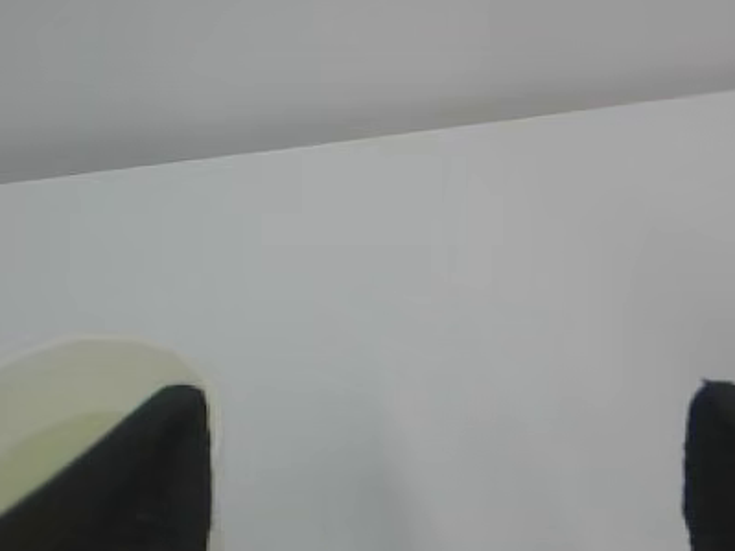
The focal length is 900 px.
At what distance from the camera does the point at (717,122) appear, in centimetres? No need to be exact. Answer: Looks like 45 cm.
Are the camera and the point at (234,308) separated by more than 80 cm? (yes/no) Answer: no
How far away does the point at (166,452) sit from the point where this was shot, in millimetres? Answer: About 106 mm.
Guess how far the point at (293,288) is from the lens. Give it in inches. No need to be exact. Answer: That's 14 in.
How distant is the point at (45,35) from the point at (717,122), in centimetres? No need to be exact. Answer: About 32 cm, straight-line.
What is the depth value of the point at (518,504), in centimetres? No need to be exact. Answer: Maybe 27 cm.
